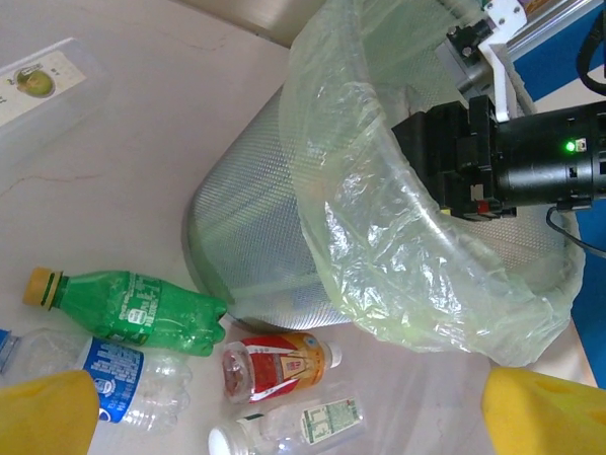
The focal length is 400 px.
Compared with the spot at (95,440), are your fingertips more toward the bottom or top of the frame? The fingertips are closer to the top edge than the spot at (95,440).
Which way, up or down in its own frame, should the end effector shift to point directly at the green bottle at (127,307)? To aim directly at the green bottle at (127,307), the end effector must shift, in its own frame, down.
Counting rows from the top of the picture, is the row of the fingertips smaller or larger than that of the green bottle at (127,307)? The row number is larger for the fingertips.
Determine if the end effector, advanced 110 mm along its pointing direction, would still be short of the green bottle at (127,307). yes
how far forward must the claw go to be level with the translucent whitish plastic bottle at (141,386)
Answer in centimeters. 15.4 cm.
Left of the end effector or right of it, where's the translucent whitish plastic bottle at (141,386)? It's left for the translucent whitish plastic bottle at (141,386).
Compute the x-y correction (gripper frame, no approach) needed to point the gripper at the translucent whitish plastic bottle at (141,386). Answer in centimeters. The in-plane displacement from the gripper axis to the translucent whitish plastic bottle at (141,386) amounts to 11.0 cm to the left and 15.8 cm down.
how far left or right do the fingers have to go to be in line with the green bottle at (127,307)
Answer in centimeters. 12.5 cm to the left or so.
